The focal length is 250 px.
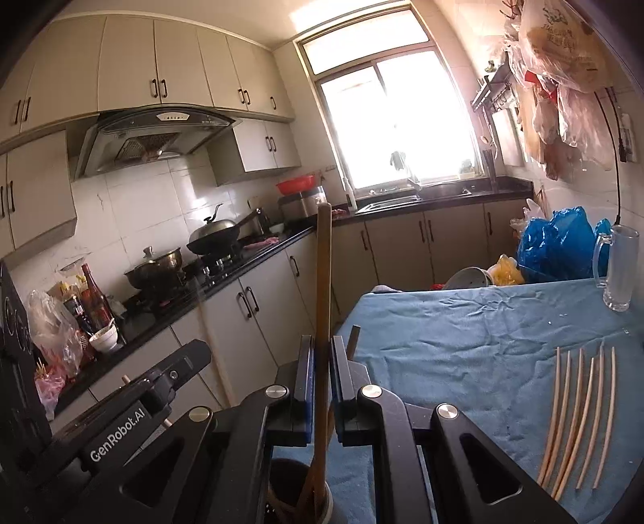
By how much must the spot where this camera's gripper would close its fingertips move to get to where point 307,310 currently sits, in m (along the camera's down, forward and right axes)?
(0.157, 1.349, -0.062)

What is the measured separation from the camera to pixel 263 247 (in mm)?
1330

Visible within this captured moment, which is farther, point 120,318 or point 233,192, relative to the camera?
point 233,192

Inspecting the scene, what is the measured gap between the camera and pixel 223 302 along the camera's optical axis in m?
0.954

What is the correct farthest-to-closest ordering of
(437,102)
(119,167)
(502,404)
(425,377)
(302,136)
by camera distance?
(302,136) > (437,102) > (119,167) > (425,377) > (502,404)

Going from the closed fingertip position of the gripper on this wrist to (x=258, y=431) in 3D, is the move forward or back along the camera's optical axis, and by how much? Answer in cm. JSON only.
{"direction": "back", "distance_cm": 7.0}

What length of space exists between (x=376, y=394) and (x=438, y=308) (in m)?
0.437

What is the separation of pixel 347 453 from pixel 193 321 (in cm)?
76.3

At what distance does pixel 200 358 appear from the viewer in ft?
0.454

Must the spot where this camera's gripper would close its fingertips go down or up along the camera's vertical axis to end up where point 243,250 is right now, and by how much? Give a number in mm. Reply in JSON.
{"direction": "up", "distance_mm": 192}

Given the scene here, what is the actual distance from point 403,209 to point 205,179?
1299 mm

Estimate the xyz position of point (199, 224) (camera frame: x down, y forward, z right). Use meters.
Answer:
(-0.348, 1.440, -0.764)

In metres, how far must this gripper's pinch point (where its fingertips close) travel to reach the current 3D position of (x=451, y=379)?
0.260

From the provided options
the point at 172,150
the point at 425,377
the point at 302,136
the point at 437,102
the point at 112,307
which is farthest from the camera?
the point at 302,136

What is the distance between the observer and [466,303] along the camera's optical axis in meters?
0.427

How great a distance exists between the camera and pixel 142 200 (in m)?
1.078

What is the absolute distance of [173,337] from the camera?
735 mm

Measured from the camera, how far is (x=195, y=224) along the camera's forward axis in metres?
1.412

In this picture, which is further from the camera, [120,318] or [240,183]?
[240,183]

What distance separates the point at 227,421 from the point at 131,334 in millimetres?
851

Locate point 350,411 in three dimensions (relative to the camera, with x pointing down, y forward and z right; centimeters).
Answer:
(4.3, 7.1, 1.1)

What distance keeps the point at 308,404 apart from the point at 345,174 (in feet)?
6.915

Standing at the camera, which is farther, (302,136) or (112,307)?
(302,136)

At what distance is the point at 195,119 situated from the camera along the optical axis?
2.996 feet

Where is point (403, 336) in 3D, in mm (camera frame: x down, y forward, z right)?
(103, 409, 151)

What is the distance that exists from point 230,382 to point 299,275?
0.726m

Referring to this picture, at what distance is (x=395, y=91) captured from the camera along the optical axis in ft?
4.827
